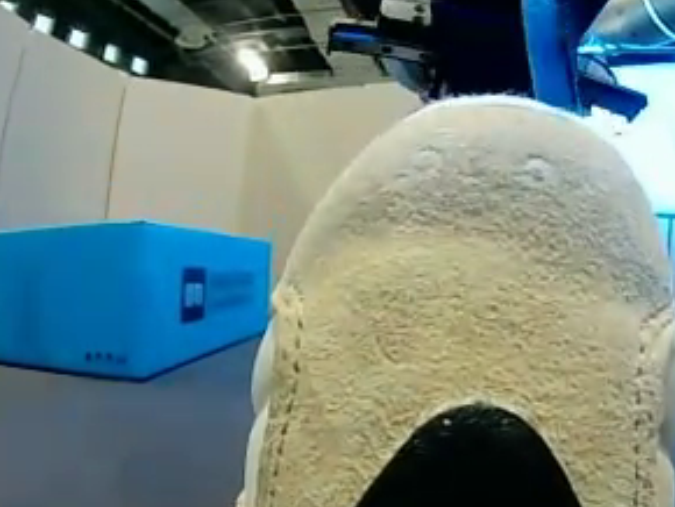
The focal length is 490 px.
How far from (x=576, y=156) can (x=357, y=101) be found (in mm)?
2733

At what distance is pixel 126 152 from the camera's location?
8.177 feet

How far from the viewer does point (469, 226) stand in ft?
0.250

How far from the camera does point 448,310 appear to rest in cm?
7.2

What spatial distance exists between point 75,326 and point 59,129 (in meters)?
2.081

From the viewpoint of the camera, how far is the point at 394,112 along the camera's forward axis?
2568 mm

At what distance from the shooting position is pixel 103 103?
232.1 cm

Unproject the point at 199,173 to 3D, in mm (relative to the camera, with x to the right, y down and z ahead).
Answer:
(-803, -480, 2745)

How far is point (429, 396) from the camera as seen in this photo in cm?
6.8

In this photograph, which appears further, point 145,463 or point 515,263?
point 145,463

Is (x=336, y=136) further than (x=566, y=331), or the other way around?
(x=336, y=136)

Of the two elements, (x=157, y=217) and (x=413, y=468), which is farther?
(x=157, y=217)

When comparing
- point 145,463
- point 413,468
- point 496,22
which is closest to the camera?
point 413,468

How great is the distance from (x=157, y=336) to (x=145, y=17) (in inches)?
229.45

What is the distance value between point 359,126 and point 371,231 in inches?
105.11

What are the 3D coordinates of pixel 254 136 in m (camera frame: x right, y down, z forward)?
(-0.521, -0.725, 2.943)

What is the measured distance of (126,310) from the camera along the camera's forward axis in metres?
0.413

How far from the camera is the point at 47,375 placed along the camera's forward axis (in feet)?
1.369

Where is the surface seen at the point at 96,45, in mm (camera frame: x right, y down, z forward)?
(-2856, -2494, 4844)

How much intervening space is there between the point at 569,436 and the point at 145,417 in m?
0.319

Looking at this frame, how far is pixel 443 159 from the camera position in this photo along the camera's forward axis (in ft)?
0.263

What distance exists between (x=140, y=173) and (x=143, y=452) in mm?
2557

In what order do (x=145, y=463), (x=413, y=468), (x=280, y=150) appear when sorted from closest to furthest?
1. (x=413, y=468)
2. (x=145, y=463)
3. (x=280, y=150)
